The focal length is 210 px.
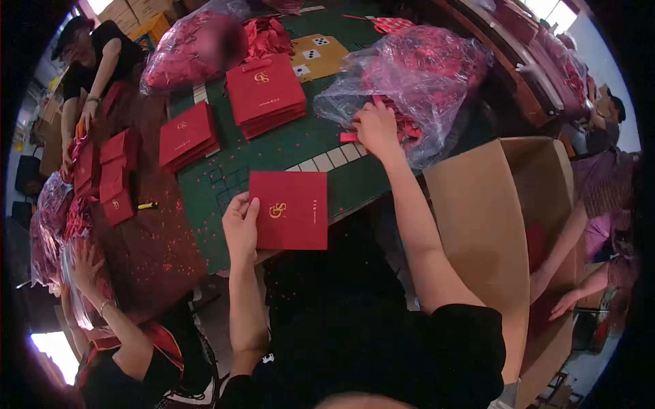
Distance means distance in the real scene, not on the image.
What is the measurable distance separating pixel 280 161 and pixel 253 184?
3.10 inches

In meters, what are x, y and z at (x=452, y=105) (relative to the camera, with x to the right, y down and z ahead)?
(0.246, -0.196, 0.325)

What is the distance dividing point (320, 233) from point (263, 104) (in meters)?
0.277

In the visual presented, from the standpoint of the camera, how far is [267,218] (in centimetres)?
36.1

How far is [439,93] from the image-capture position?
39.5 centimetres

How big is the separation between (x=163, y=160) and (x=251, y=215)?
25.9 centimetres

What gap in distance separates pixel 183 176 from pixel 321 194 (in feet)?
1.048

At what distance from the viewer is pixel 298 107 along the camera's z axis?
404 millimetres

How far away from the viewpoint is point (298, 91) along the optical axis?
1.282ft

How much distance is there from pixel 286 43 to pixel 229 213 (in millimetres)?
461

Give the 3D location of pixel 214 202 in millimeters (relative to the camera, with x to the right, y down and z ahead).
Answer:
(-227, -6, 379)

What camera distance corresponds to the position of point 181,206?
0.377m

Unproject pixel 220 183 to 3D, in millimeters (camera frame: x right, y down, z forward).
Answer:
(-219, -45, 391)

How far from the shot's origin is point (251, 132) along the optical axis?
1.336ft

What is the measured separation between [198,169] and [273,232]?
231 millimetres

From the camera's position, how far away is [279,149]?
41.5 cm

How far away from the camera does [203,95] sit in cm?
43.3

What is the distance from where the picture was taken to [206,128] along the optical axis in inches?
14.22
